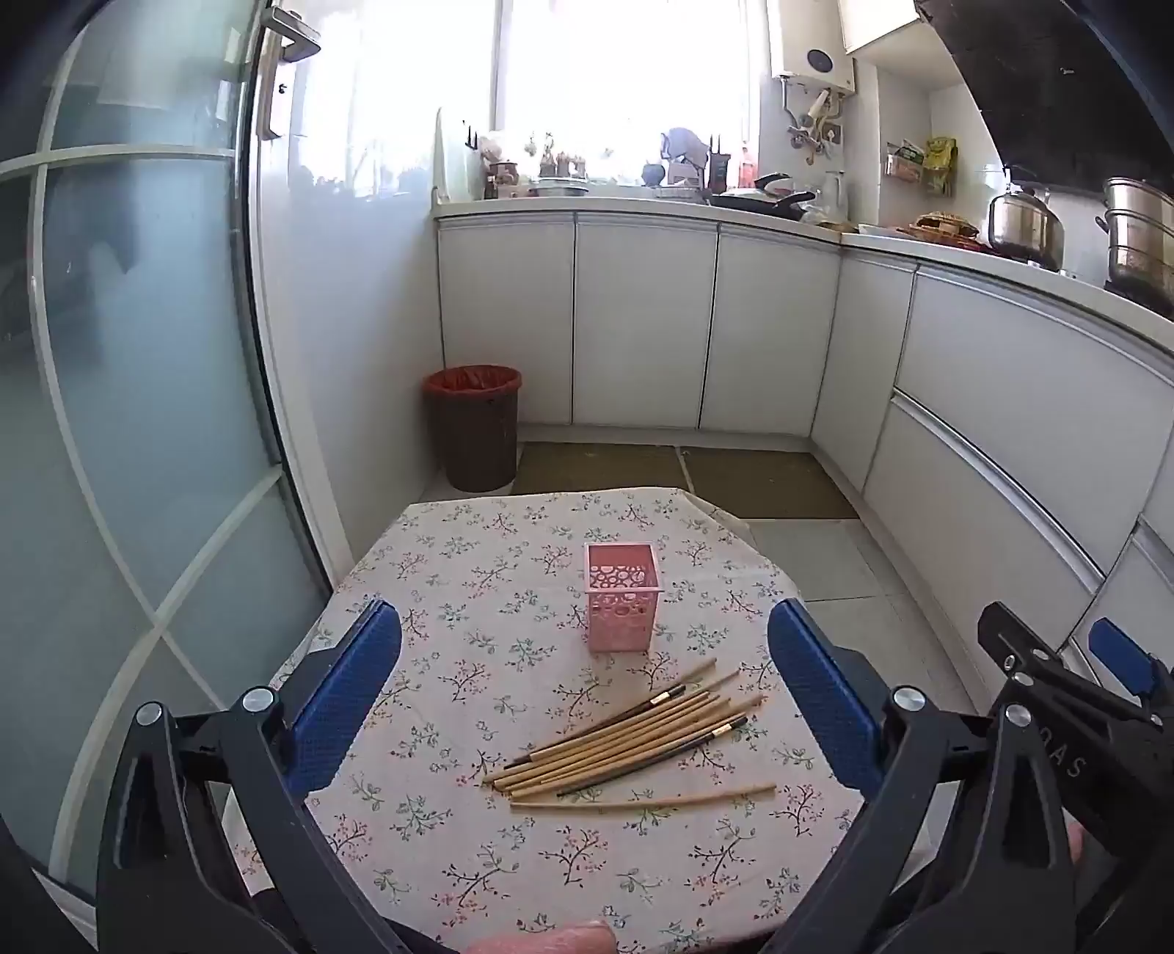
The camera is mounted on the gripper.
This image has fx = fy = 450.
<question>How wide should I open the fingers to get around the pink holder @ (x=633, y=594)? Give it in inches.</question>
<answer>Roughly 2.7 inches.</answer>
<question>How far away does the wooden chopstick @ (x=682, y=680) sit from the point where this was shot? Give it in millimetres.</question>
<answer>Around 436 millimetres.</answer>
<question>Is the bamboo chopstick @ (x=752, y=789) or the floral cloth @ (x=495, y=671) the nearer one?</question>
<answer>That's the bamboo chopstick.</answer>
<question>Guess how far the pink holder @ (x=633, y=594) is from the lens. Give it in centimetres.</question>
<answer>It's 42.7 centimetres away.</answer>
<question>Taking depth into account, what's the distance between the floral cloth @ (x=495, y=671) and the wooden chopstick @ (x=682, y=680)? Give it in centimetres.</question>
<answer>Estimated: 19.8 centimetres.</answer>
